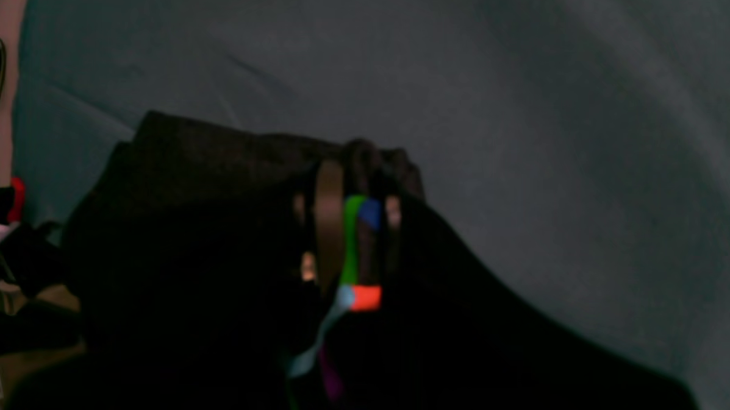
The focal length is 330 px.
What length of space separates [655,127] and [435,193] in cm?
6.5

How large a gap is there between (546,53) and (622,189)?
1.86 inches

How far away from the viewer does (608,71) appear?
9.7 cm

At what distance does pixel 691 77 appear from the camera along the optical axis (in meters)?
0.088

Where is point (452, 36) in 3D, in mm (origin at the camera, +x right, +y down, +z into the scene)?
(31, -60, 120)

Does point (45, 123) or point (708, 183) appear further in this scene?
point (45, 123)

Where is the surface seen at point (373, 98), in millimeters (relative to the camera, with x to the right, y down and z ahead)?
(3, -44, 139)

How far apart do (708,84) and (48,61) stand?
49.0cm

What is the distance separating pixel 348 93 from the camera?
146 mm

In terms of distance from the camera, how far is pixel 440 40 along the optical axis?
0.403 ft

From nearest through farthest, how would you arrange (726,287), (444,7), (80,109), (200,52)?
(726,287)
(444,7)
(200,52)
(80,109)

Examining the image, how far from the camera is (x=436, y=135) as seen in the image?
0.126 metres

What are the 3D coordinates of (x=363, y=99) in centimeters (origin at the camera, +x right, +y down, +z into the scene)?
(-0.1, -4.5, 14.2)

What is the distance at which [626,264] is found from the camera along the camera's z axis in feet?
0.322

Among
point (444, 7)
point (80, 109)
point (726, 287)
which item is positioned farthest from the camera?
point (80, 109)

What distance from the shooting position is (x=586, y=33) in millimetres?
100

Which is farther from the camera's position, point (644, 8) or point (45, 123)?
point (45, 123)

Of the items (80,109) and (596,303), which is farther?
(80,109)

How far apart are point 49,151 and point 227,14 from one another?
0.303 metres

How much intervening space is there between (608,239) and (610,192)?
14 mm

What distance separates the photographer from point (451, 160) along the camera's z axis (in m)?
0.123

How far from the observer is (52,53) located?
1.048 ft

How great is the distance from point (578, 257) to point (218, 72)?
0.648 ft
